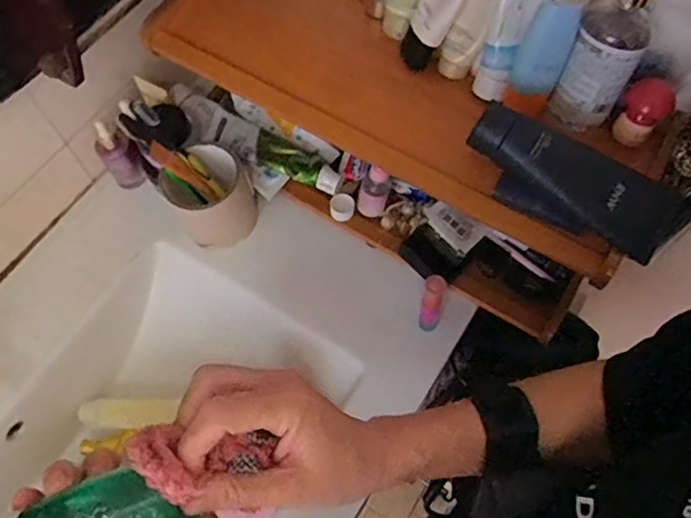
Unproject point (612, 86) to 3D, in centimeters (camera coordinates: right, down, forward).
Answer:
(21.8, -14.1, 48.7)

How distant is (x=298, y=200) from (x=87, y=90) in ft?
0.841

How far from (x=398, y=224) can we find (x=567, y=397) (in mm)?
319

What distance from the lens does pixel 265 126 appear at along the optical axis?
68.9 centimetres

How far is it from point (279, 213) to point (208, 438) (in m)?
0.403

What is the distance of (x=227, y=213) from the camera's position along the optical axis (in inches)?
26.69

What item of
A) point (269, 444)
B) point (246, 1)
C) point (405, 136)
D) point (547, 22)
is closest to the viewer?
point (269, 444)

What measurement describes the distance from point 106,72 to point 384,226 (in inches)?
13.78

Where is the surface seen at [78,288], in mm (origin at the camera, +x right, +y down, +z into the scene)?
(-294, 32, 675)

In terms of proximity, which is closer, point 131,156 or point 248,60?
point 248,60

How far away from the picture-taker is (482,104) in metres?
0.541

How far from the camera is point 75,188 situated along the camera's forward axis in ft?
2.328

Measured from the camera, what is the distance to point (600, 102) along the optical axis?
0.502 m

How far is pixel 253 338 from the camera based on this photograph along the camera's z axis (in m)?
0.679

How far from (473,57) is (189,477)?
1.360ft

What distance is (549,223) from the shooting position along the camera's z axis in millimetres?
495

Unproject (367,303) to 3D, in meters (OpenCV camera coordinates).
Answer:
(0.024, 0.049, 0.661)

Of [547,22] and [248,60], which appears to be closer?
[547,22]

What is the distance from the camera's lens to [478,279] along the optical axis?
64.9 centimetres

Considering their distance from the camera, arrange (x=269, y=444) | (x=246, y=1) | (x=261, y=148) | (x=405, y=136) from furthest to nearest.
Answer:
(x=261, y=148), (x=246, y=1), (x=405, y=136), (x=269, y=444)

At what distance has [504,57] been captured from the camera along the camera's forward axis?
0.512m

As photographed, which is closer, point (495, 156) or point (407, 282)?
point (495, 156)

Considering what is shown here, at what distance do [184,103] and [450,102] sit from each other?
0.316 metres
